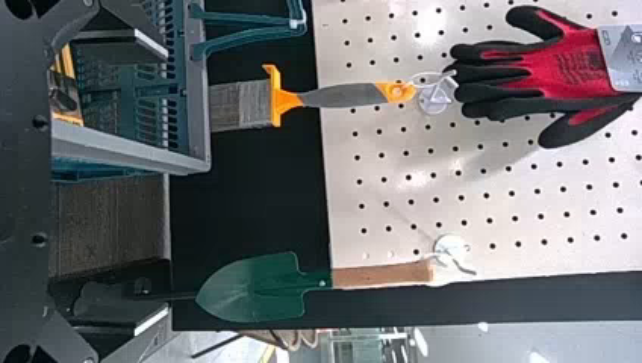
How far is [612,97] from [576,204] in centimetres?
13.5

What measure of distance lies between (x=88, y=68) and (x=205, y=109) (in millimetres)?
142

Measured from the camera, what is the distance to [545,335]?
1728mm

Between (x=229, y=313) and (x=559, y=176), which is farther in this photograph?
(x=559, y=176)

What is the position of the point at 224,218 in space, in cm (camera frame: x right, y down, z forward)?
(-13.8, 5.3, 44.8)

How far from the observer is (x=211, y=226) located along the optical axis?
45.0 cm

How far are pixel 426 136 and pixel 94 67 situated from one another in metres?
0.380

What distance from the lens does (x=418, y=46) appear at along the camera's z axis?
1.316 ft

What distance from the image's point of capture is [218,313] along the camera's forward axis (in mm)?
297

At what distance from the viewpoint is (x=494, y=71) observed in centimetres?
30.7

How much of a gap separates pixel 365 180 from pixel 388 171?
29mm

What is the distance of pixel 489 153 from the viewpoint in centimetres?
38.5

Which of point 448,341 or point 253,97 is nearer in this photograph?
point 253,97

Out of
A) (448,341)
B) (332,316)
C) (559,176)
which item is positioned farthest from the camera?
(448,341)

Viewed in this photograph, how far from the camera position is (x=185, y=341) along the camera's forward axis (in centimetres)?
207.9

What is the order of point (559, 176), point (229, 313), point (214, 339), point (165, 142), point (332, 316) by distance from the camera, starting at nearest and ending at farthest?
1. point (229, 313)
2. point (165, 142)
3. point (559, 176)
4. point (332, 316)
5. point (214, 339)

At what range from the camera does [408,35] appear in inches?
15.88

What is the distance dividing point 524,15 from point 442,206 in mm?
213

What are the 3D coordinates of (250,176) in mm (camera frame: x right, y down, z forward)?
(-103, -5, 448)

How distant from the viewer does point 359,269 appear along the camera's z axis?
0.296 meters

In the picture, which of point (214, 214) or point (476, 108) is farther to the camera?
point (214, 214)

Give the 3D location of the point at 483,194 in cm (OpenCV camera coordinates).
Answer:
(18.3, 1.7, 38.1)

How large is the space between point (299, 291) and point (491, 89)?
0.252 m
